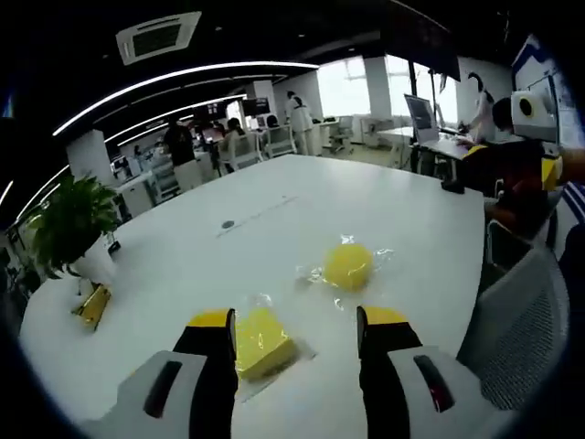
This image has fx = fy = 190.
The depth of the square block at pixel (261, 339) is 20 cm.
Measured in 3D, the distance from pixel (343, 239) to the white table at pixel (274, 210) is 24 cm.
The distance between the lens and pixel (211, 232) is 52 cm.
The estimated distance from the round block at pixel (347, 265) to the square block at pixel (261, 339) is 17 cm.
The estimated depth of the round block at pixel (347, 265) from the camera is 29 cm.
The white table at pixel (274, 210) is at a depth of 58 cm.
